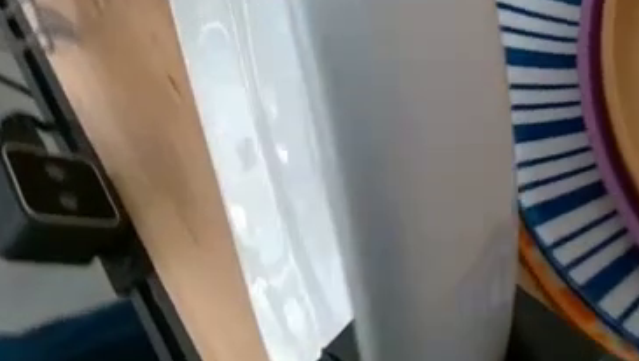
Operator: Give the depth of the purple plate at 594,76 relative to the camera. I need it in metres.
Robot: 0.154m
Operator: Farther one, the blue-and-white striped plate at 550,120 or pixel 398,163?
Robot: The blue-and-white striped plate at 550,120
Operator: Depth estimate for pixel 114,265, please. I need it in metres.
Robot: 0.275m
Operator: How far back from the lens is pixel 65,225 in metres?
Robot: 0.249m
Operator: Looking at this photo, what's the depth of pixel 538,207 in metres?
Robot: 0.155m
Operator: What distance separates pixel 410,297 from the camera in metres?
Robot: 0.062m
